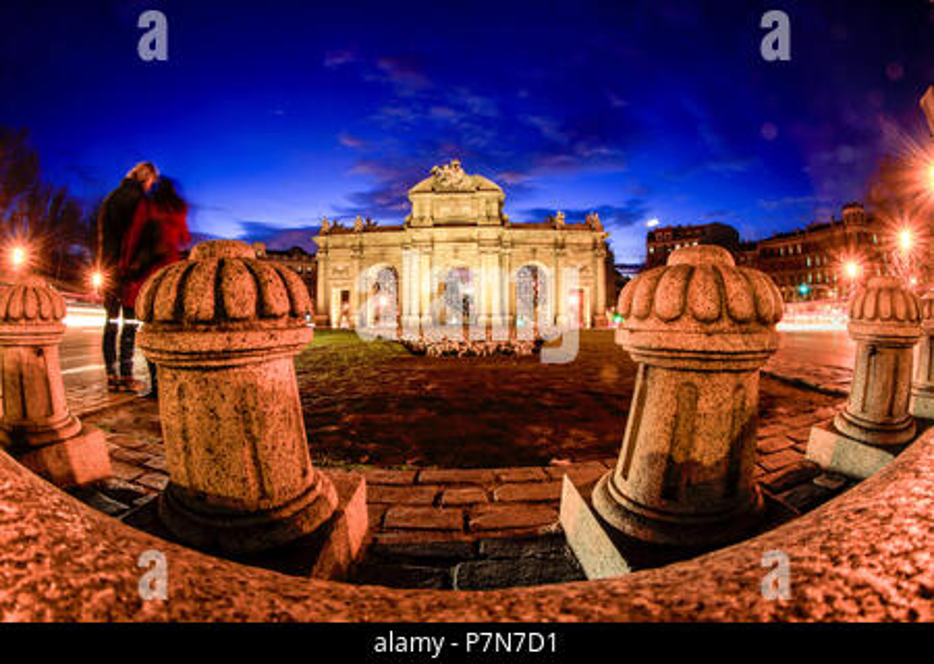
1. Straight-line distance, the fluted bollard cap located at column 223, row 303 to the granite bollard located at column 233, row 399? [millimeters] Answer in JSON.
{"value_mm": 231}
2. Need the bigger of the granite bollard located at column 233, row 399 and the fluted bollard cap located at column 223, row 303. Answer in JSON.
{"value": "granite bollard"}
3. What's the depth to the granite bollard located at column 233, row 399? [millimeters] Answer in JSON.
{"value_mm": 1043}
